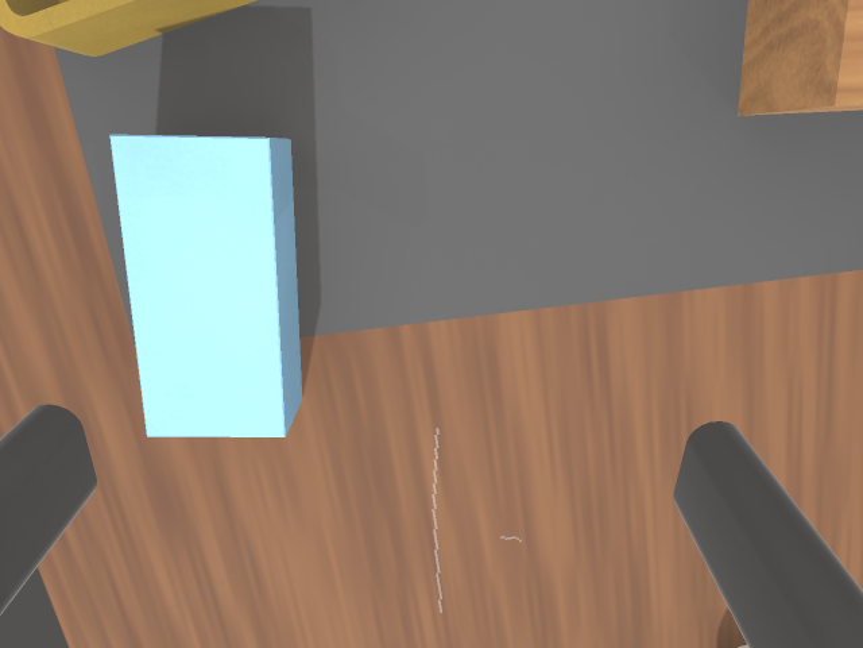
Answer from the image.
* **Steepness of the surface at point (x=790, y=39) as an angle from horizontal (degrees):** 90
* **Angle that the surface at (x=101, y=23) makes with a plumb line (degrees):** 0
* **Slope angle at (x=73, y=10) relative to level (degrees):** 0
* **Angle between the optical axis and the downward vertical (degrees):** 16
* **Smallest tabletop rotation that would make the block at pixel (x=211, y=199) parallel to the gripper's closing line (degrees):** 90
